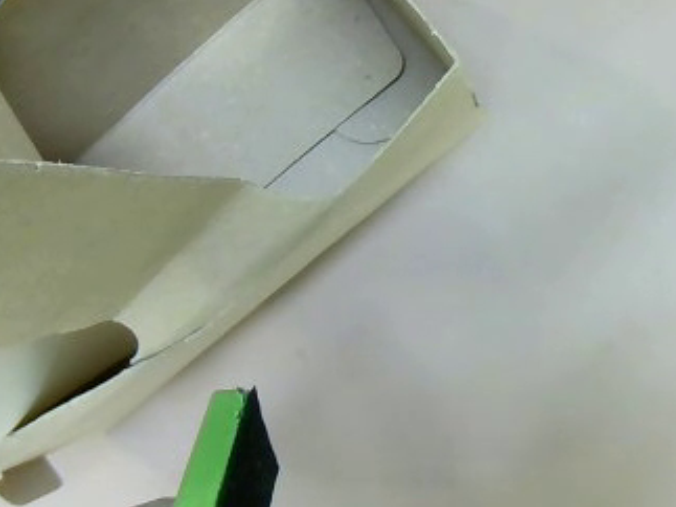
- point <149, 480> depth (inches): 10.8
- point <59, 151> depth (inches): 10.6
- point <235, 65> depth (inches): 10.3
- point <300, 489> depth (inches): 10.1
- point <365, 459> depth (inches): 9.9
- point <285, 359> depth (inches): 10.2
